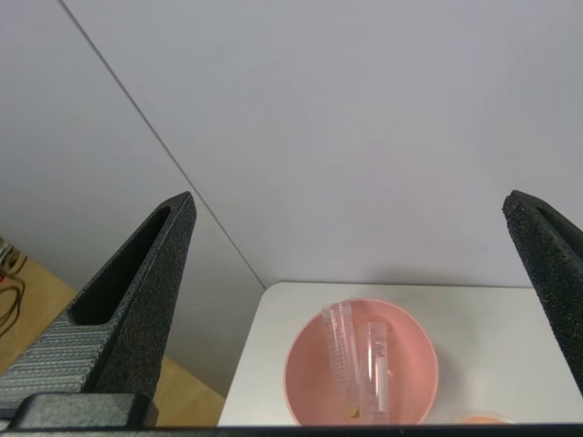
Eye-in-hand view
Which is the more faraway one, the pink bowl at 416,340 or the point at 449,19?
the pink bowl at 416,340
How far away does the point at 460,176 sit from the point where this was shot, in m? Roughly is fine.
roughly 0.34 m
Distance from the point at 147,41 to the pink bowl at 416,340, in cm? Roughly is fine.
roughly 37 cm
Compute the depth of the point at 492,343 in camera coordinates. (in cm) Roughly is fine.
roughly 41 cm
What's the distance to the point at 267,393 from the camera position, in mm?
roughly 472 mm
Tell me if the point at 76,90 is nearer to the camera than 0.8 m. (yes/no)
yes
